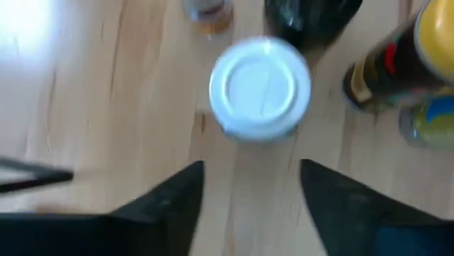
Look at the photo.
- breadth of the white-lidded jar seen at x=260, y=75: 45 mm
